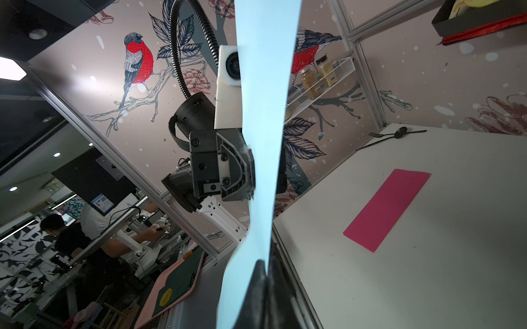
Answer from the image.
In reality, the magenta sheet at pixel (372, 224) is 10 cm wide.
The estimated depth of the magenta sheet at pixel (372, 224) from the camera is 55 cm.
